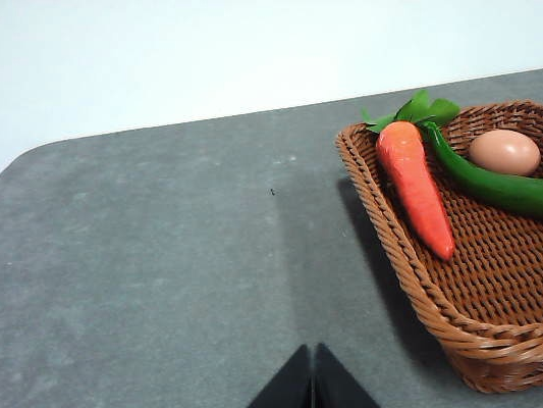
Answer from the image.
Along the camera's viewing axis, the tan egg is 39.4 centimetres out.
Measured across, the red-orange carrot comes to 2.9 centimetres.
The depth of the green pepper is 35.9 centimetres.
